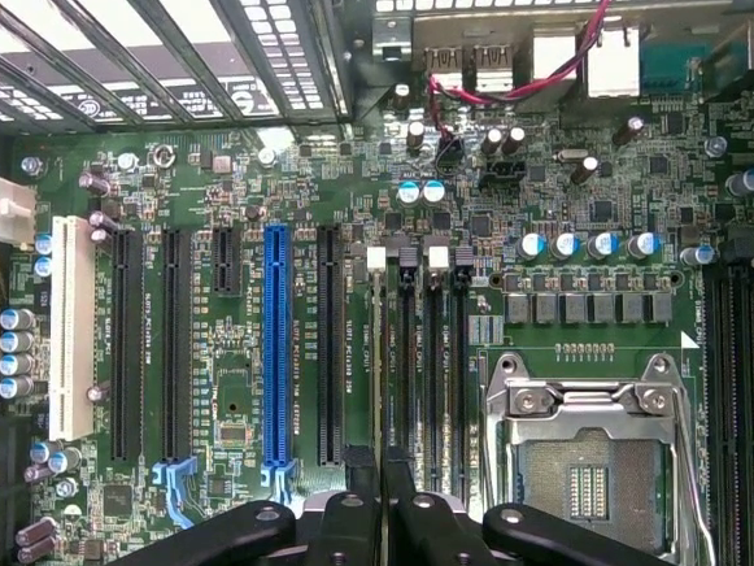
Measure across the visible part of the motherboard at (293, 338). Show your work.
Actual size ≈ 26.5 cm
Edge pixels: (33, 342), (707, 333)
Size in pixels = √((707 − 33)² + (342 − 333)²) = 674 px
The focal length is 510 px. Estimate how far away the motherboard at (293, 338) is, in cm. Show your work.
Distance = focal length × actual size / size in pixels = 510 × 26.5 / 674 = 20.1 cm
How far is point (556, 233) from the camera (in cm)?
19.5
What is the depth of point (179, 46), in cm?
14.7
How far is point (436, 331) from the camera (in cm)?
19.6
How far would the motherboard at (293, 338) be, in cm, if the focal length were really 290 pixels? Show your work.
Distance = focal length × actual size / size in pixels = 290 × 26.5 / 674 = 11.4 cm
